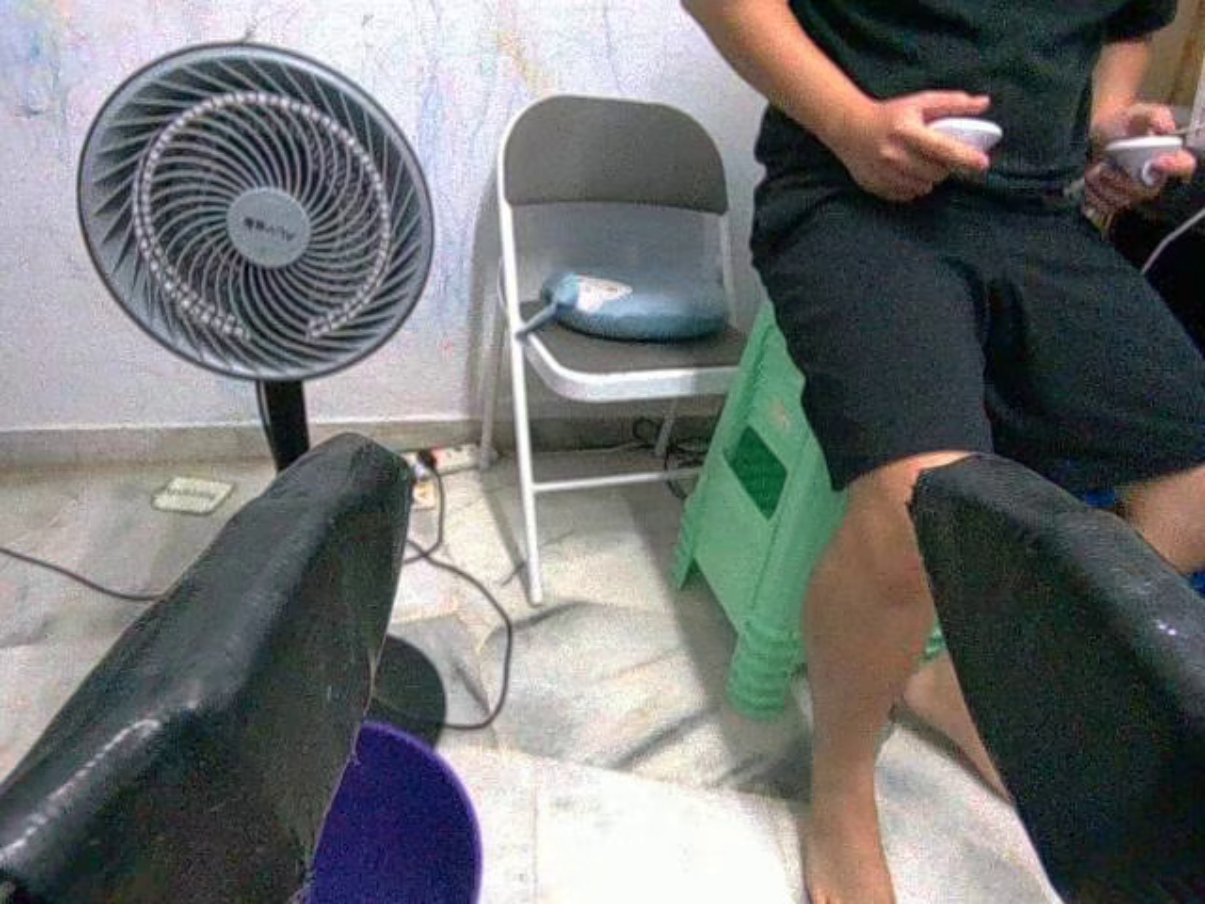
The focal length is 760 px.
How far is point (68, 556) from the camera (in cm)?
118.2
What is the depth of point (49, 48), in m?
1.093
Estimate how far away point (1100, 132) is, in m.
0.841
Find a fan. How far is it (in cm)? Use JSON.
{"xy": [257, 202], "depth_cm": 61.5}
